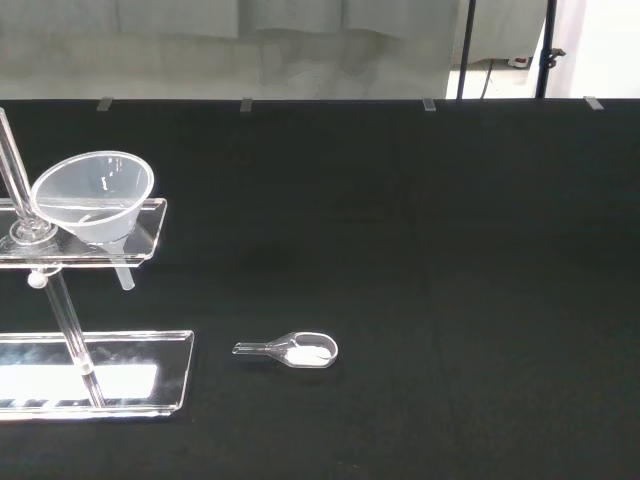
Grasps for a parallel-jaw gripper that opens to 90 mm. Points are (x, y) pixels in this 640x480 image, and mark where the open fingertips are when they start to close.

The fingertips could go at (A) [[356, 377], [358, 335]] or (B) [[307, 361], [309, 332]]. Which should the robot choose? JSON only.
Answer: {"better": "B", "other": "misses"}

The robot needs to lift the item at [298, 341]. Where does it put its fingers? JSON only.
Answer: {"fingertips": [[306, 367], [318, 327]]}

